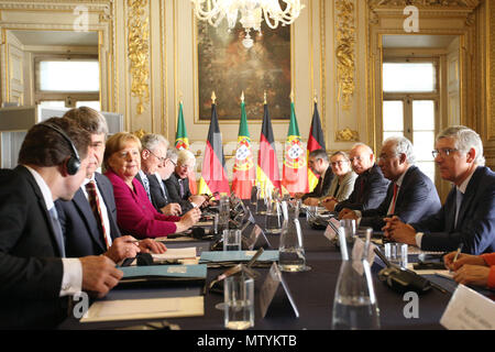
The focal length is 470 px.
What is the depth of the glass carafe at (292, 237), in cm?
183.3
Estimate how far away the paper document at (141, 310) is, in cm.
137.3
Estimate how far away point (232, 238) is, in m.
2.197
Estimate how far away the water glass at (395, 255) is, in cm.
183.7
